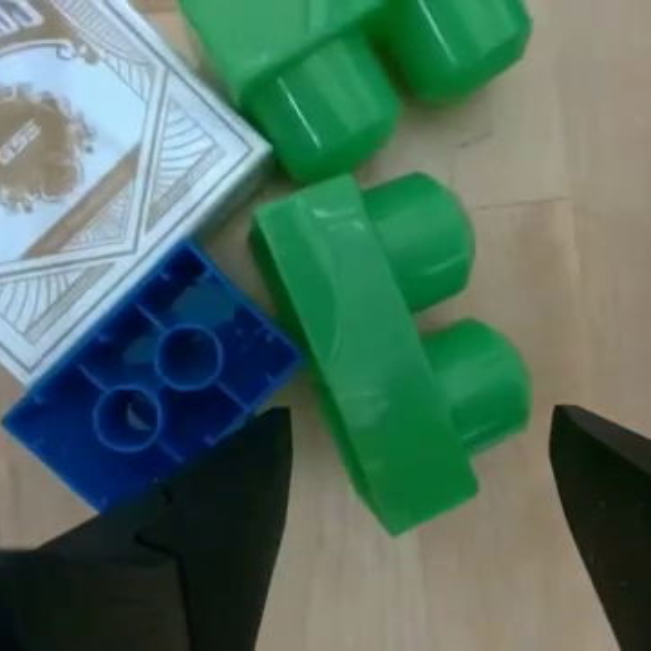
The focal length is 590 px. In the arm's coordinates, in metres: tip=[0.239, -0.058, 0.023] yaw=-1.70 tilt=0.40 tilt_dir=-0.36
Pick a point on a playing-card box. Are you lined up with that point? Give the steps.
Playing-card box: pixel (0, 145)
Spot straight below the gripper: (419, 428)
Offset right in the image: about -0.075 m
Offset up in the image: about 0.052 m
Image right, in the arm's axes = (cos(yaw), sin(yaw)) = (cos(-1.70), sin(-1.70)) = (-0.129, -0.992)
Image up, in the arm's axes = (-sin(yaw), cos(yaw)) = (0.992, -0.129)
Move = offset right * image right + offset up * image up = -0.075 * (-0.129, -0.992) + 0.052 * (0.992, -0.129) = (0.061, 0.068) m
Target = tip + move = (0.239, -0.058) + (0.061, 0.068) = (0.300, 0.010) m
Length of the move = sqrt(0.061^2 + 0.068^2) = 0.091 m
Lined up (within 0.02 m)? 0.091 >= 0.02, so no
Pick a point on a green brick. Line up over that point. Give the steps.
Green brick: pixel (387, 371)
Spot straight below the gripper: (419, 428)
Offset right in the image: about -0.007 m
Offset up in the image: about 0.011 m
Image right, in the arm's axes = (cos(yaw), sin(yaw)) = (cos(-1.70), sin(-1.70)) = (-0.129, -0.992)
Image up, in the arm's axes = (-sin(yaw), cos(yaw)) = (0.992, -0.129)
Move = offset right * image right + offset up * image up = -0.007 * (-0.129, -0.992) + 0.011 * (0.992, -0.129) = (0.012, 0.006) m
Target = tip + move = (0.239, -0.058) + (0.012, 0.006) = (0.251, -0.052) m
Length of the move = sqrt(0.012^2 + 0.006^2) = 0.013 m
Already lined up (within 0.02 m)? 0.013 < 0.02, so yes
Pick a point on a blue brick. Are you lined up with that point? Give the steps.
Blue brick: pixel (150, 386)
Spot straight below the gripper: (419, 428)
Offset right in the image: about -0.048 m
Offset up in the image: about 0.008 m
Image right, in the arm's axes = (cos(yaw), sin(yaw)) = (cos(-1.70), sin(-1.70)) = (-0.129, -0.992)
Image up, in the arm's axes = (-sin(yaw), cos(yaw)) = (0.992, -0.129)
Move = offset right * image right + offset up * image up = -0.048 * (-0.129, -0.992) + 0.008 * (0.992, -0.129) = (0.014, 0.047) m
Target = tip + move = (0.239, -0.058) + (0.014, 0.047) = (0.253, -0.011) m
Length of the move = sqrt(0.014^2 + 0.047^2) = 0.049 m
Lined up (within 0.02 m)? 0.049 >= 0.02, so no
